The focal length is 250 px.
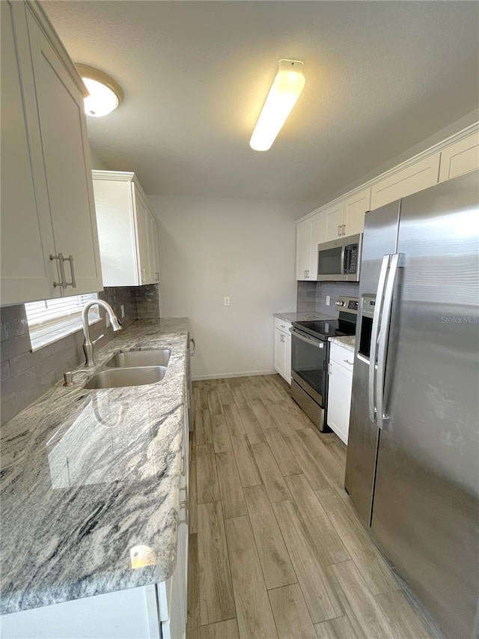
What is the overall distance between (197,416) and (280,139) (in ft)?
8.78

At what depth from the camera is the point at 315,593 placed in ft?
3.86

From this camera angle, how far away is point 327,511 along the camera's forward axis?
1.58 meters

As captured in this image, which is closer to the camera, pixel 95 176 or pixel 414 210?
pixel 414 210

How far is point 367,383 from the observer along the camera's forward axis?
55.0 inches

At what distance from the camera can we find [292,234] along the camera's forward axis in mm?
3557

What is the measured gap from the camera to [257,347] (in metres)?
3.71

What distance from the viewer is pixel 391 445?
1221mm

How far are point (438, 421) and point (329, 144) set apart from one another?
2089 millimetres

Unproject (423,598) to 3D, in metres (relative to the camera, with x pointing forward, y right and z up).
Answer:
(1.08, 0.80, -1.21)

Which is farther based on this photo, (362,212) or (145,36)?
(362,212)

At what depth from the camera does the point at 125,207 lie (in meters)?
1.89

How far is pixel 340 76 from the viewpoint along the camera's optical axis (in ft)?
4.35

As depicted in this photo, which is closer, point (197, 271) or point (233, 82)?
point (233, 82)

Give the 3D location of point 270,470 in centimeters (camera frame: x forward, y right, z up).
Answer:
(192, 24, -118)

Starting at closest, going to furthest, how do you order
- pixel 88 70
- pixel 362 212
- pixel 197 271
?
1. pixel 88 70
2. pixel 362 212
3. pixel 197 271

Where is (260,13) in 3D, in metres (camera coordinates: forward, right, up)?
(1.00, 0.08, 1.25)

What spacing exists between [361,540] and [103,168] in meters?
3.49

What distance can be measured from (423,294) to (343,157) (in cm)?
183

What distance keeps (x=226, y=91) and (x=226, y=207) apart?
6.34 feet

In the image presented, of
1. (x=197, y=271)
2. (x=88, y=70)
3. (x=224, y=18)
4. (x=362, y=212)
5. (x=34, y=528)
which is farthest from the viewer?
(x=197, y=271)

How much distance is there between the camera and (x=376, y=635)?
1.04 metres

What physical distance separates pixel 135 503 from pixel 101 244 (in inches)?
72.1
